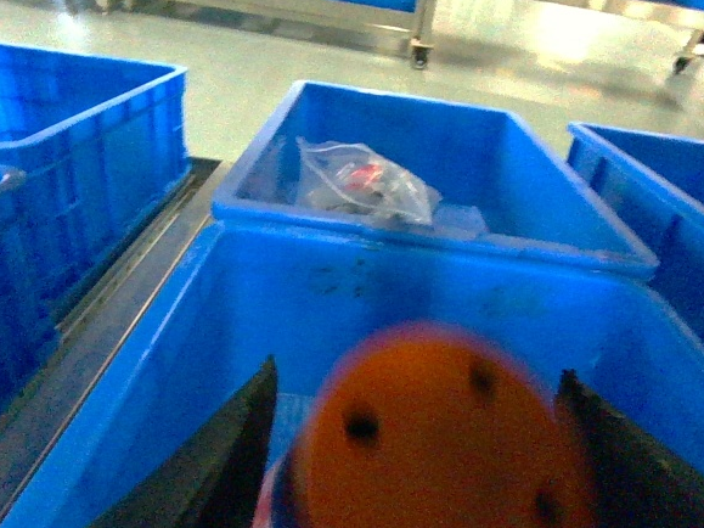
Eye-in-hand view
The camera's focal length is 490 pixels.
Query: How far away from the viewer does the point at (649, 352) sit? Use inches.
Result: About 12.9 in.
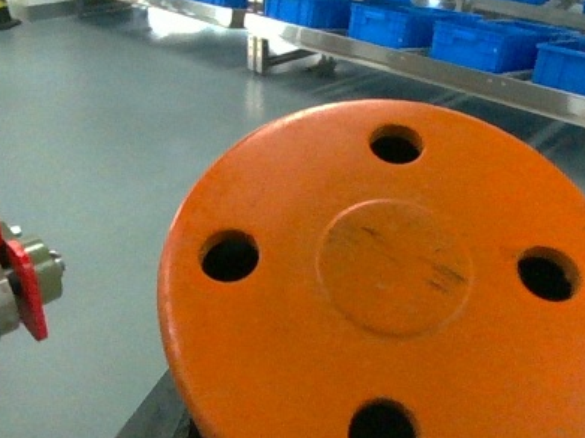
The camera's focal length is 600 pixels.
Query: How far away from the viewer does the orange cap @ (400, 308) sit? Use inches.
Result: About 2.5 in.
